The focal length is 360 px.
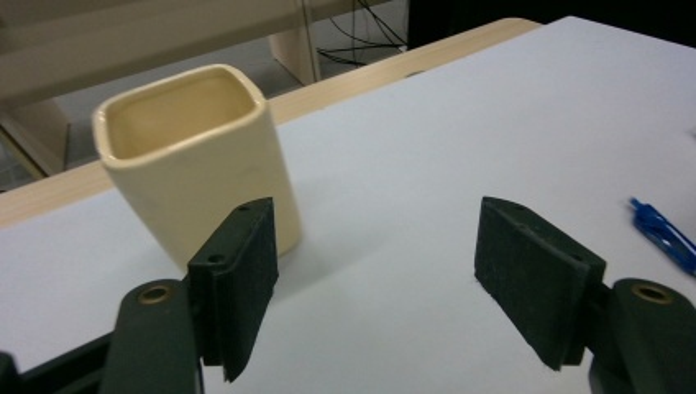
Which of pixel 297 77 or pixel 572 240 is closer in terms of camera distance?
pixel 572 240

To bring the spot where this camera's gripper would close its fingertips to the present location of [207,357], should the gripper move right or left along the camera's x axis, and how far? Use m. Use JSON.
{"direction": "left", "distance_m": 0.039}

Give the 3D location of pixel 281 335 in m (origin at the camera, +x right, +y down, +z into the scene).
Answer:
(-0.039, 0.081, 0.210)

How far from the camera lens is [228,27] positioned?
4.712 ft

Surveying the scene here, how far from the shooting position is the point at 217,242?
7.9 cm

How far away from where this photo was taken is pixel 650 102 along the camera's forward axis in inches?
13.39

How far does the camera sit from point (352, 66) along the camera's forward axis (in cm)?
188.5

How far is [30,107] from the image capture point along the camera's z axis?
148.1cm

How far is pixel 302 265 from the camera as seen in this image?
24.3 cm

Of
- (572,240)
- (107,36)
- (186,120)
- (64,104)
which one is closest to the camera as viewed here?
(572,240)

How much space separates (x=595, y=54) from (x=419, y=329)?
0.412 metres

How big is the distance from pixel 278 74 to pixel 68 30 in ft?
3.159

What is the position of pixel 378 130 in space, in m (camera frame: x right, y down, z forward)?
(0.030, -0.065, 0.349)

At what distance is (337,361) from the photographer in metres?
0.196

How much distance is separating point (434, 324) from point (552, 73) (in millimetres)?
339

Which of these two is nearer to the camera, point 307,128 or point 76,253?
point 76,253

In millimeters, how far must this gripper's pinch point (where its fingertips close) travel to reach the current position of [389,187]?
179

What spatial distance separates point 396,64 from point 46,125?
5.807 feet

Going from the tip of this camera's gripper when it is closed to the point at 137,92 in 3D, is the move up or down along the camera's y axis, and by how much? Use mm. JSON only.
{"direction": "up", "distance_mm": 70}

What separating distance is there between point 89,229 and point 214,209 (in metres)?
0.174

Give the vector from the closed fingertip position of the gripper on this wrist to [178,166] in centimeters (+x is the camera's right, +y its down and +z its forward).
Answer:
(-8.9, -2.2, 5.3)

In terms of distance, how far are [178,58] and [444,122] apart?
1412 mm

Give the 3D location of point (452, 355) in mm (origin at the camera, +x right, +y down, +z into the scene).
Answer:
(57, 86, 192)

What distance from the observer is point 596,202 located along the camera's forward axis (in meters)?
0.258

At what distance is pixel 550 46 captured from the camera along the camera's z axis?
0.444 m

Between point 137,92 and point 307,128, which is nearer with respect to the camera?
point 137,92

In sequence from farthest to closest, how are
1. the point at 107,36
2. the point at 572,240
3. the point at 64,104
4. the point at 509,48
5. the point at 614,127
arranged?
the point at 64,104, the point at 107,36, the point at 509,48, the point at 614,127, the point at 572,240
